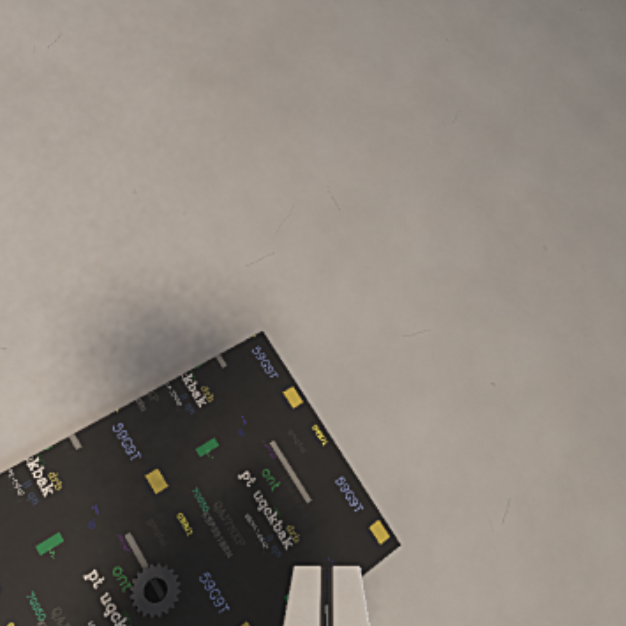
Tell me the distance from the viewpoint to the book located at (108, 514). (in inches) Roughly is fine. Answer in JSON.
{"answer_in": 15}

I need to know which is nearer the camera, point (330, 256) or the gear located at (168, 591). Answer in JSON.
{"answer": "gear located at (168, 591)"}

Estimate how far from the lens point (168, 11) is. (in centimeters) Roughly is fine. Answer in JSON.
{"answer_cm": 55}

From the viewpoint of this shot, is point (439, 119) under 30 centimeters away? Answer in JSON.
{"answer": false}

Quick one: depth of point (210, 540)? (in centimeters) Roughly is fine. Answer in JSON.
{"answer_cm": 40}

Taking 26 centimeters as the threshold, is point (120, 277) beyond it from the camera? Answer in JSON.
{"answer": true}

